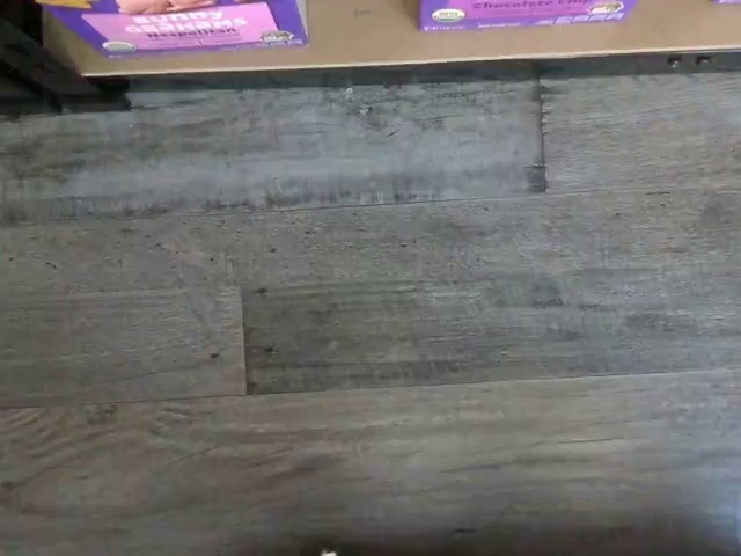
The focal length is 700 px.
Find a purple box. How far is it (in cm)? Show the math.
Position in the image: (122, 28)
Endpoints: (70, 28), (306, 28)
Size in the image = 306 - 70 = 236 px
True size: about 14.1 cm
Depth = focal length * true size / size in the image = 700 * 14.1 / 236 = 41.8 cm
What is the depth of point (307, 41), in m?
0.475
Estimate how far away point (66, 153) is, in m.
0.552
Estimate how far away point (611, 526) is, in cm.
52.9
